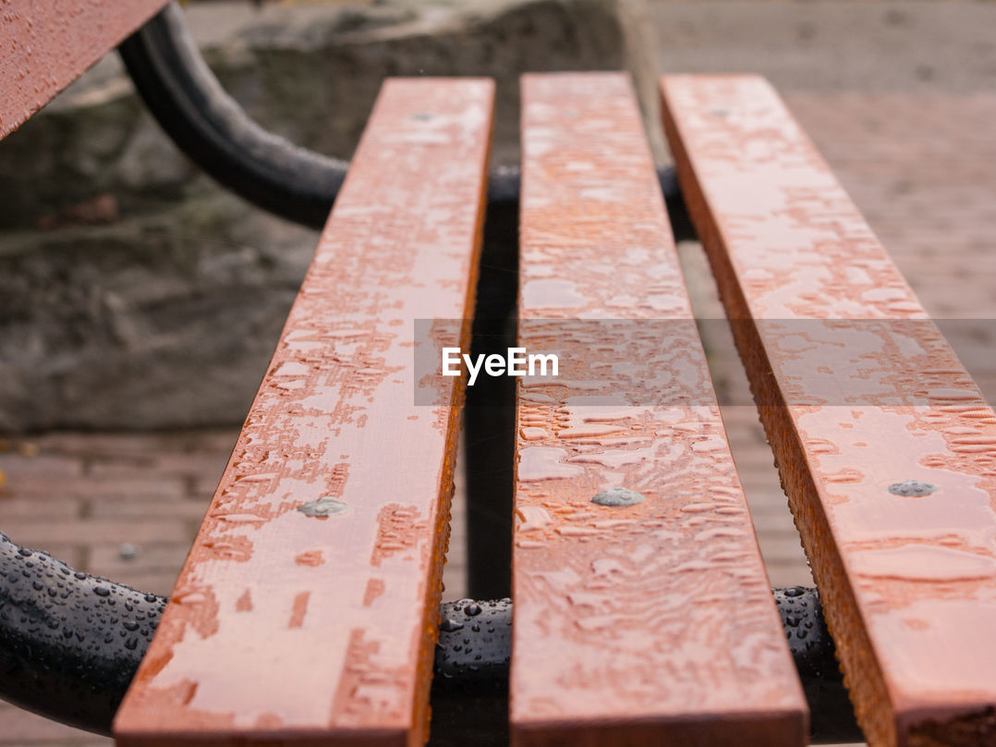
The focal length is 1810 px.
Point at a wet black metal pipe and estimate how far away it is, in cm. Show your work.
Location: (248, 140)
Endpoints: (125, 65), (687, 226)
Size in the image = sqrt((687 - 125)^2 + (226 - 65)^2) = 585 px
Actual size ≈ 55.0 cm
Depth = focal length * actual size / size in the image = 1810 * 55.0 / 585 = 170.2 cm
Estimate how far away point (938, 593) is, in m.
0.931
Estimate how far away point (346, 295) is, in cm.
119.1
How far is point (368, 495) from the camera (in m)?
0.991
